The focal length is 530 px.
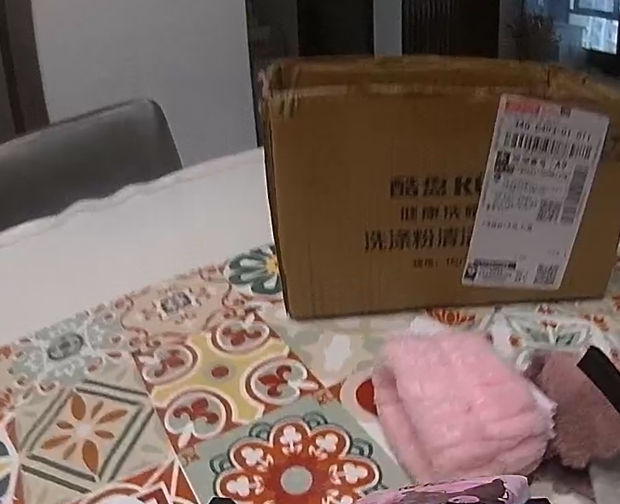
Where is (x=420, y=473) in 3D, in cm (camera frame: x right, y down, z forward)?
(4.5, 9.0, 19.9)

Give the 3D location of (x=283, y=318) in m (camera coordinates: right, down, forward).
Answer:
(-0.018, 0.044, 0.354)

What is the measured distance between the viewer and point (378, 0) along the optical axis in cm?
264.7

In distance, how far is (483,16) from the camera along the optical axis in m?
2.682

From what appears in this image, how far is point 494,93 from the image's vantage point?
27.5 centimetres

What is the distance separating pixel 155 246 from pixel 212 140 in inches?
43.90

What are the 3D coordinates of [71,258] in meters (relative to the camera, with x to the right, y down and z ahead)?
(-0.241, -0.004, 0.496)

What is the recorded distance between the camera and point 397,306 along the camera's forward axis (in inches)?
13.47

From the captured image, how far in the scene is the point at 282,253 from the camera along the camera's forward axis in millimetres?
324

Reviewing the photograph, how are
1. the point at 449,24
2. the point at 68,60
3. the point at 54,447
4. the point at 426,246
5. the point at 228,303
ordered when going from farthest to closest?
1. the point at 449,24
2. the point at 68,60
3. the point at 228,303
4. the point at 426,246
5. the point at 54,447

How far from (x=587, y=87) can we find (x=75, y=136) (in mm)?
610

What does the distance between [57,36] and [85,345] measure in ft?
3.933

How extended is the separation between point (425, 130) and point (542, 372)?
14.9cm

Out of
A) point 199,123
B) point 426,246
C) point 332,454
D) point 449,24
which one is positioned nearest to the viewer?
point 332,454

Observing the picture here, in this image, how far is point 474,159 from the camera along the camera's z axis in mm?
294

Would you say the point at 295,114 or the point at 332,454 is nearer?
the point at 332,454

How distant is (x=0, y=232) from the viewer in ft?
2.042

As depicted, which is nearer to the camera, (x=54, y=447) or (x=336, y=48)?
(x=54, y=447)

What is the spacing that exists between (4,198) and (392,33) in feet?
7.945

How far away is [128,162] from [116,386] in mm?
448

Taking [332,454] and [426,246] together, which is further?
[426,246]

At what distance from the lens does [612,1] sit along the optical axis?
294.0 cm

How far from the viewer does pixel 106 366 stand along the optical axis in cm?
32.8
